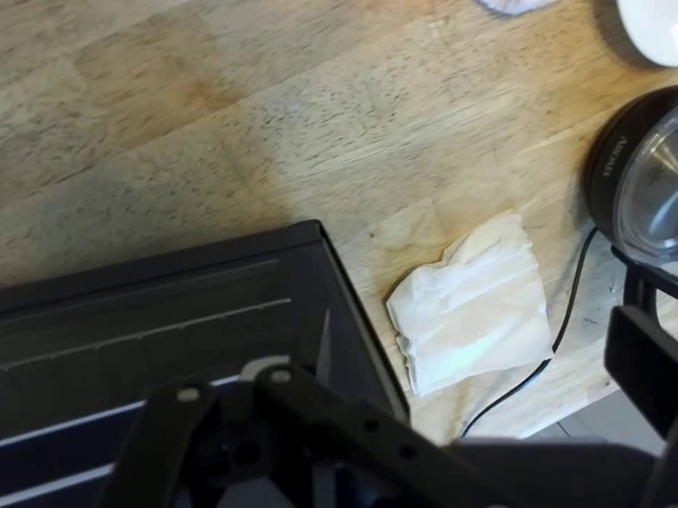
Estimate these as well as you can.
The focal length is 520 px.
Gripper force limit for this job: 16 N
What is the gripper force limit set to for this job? 16 N
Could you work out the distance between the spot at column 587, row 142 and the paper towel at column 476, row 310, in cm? About 17.7 cm
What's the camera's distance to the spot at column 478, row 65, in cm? About 38.1 cm
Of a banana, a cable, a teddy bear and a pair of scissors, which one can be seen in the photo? Cable
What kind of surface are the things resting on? A light wooden tabletop
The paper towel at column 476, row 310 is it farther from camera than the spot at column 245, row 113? Yes
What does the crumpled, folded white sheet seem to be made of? Thin paper
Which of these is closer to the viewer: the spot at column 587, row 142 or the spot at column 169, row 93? The spot at column 169, row 93
